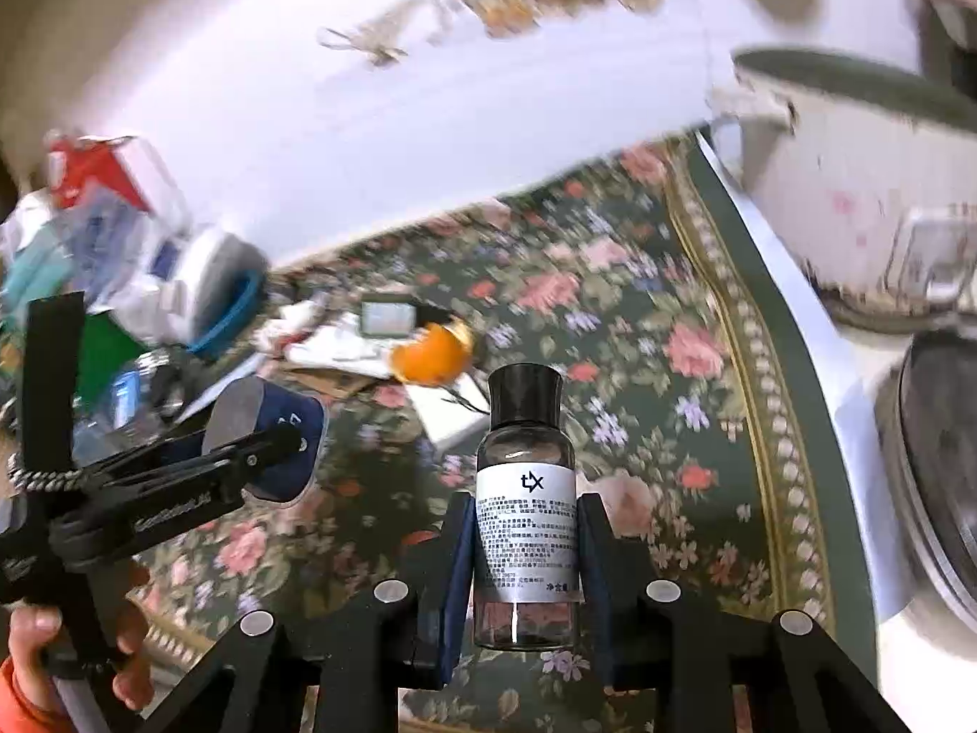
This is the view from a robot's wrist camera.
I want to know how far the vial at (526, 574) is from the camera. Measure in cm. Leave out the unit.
10.4
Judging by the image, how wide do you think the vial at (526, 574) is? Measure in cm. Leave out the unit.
2.7
